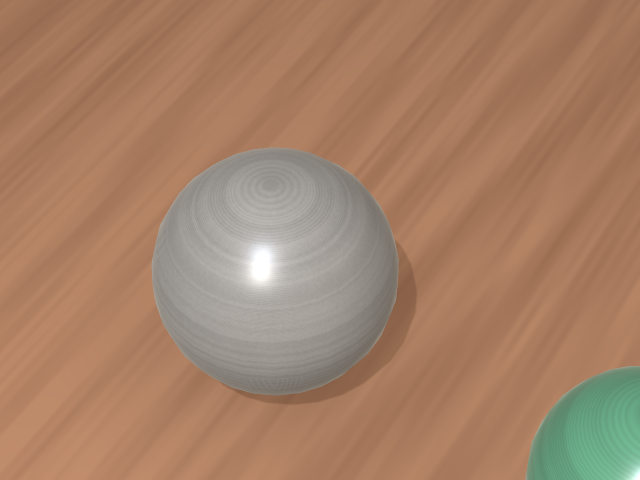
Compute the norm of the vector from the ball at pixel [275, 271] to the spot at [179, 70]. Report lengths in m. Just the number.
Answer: 0.158
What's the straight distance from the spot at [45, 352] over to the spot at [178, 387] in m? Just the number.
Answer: 0.041
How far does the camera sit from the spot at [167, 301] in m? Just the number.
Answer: 0.353
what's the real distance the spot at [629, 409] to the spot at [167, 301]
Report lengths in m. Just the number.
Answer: 0.120
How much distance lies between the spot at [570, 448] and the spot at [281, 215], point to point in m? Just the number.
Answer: 0.090
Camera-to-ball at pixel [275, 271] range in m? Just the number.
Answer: 0.336
